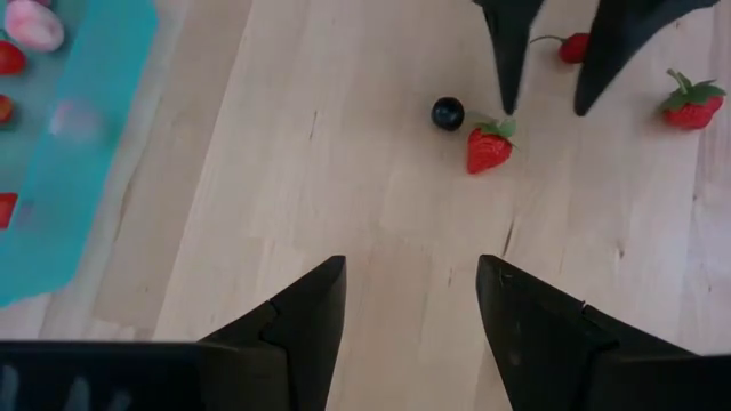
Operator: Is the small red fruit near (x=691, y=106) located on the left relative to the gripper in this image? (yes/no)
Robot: No.
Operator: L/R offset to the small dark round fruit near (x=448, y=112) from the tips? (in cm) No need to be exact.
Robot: 5 cm right.
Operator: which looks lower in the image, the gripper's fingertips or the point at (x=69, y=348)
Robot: The point at (x=69, y=348).
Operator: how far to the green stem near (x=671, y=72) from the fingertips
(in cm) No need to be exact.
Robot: 31 cm.
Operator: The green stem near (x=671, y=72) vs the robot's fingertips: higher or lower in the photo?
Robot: Higher.
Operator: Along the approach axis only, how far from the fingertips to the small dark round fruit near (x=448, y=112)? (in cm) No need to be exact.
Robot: 19 cm.
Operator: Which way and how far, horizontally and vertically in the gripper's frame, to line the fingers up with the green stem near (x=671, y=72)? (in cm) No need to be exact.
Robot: 22 cm right, then 6 cm up.
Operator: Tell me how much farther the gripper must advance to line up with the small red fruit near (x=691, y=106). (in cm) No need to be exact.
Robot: 19 cm.
